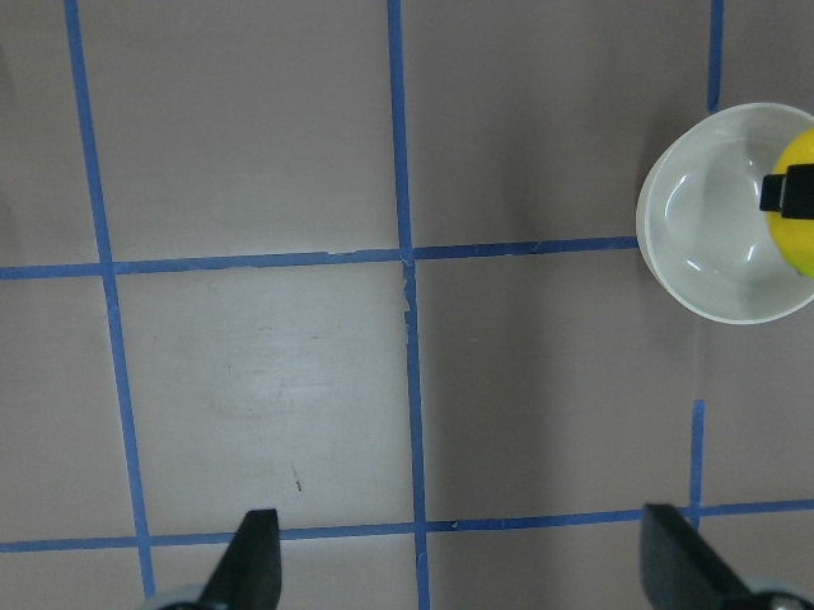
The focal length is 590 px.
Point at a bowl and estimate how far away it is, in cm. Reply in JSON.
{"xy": [707, 247], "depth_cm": 46.9}
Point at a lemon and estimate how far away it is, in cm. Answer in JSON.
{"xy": [793, 234], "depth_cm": 34.3}
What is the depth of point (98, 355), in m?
0.478
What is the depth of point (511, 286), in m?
0.475
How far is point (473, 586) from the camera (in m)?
0.522
